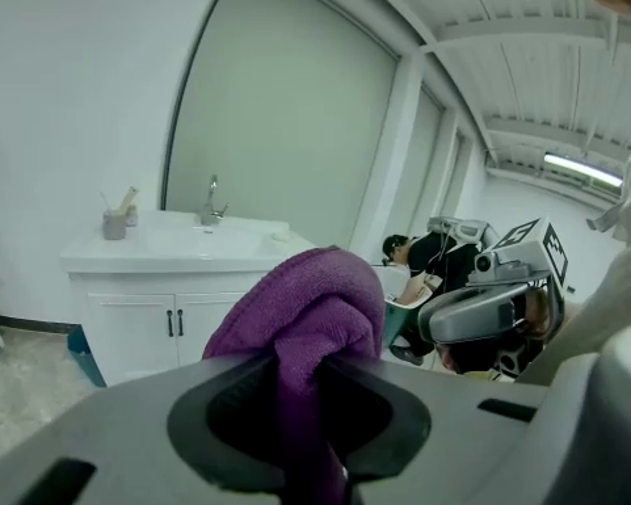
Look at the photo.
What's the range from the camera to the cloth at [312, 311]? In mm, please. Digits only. 92
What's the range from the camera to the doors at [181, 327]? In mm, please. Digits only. 590
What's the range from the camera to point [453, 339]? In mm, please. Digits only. 136
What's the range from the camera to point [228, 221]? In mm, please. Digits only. 1010
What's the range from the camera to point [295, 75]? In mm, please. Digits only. 1027
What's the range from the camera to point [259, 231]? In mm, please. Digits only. 1092
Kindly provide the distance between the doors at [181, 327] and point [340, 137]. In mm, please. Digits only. 1562
